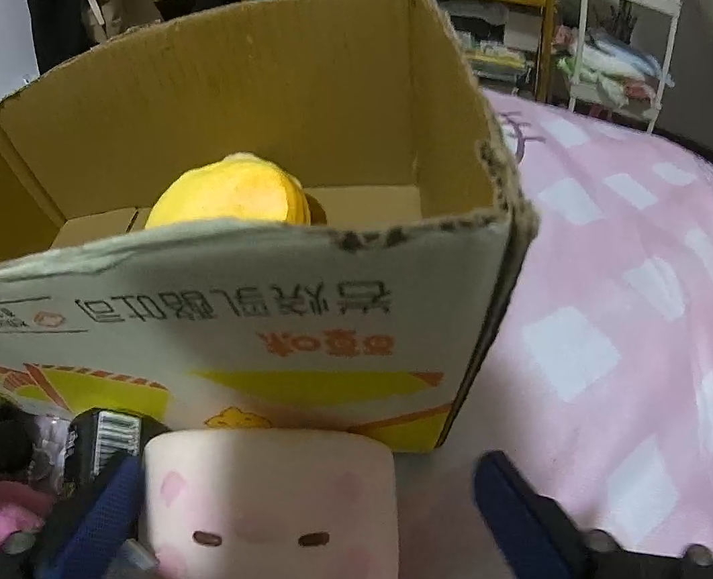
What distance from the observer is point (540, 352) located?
0.516ft

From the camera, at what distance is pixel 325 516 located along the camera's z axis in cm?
8.9

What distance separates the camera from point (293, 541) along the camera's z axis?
0.08m

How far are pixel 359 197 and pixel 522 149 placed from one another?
0.12m

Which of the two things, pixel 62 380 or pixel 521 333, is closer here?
pixel 62 380

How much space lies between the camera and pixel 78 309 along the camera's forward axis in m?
0.07

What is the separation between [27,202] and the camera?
201 millimetres

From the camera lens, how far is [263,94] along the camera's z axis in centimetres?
17.5

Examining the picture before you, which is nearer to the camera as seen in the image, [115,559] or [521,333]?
[115,559]

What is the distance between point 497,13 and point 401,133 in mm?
853

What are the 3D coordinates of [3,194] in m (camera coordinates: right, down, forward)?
(-0.209, -0.067, 0.178)

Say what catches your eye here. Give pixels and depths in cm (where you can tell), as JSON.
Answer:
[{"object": "yellow plush", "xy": [231, 195], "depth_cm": 15.6}, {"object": "box", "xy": [244, 323], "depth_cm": 7.0}, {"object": "pink cat-print sheet", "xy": [681, 363]}, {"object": "white cart", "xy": [627, 27]}]

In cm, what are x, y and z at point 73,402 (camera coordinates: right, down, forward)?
(-10.0, 3.8, 11.8)

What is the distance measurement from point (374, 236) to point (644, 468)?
15.1cm

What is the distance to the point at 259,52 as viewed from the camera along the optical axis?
0.16m

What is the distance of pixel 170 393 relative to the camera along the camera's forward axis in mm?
102

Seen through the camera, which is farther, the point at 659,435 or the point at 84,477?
the point at 659,435

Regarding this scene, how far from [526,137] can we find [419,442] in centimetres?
22.6
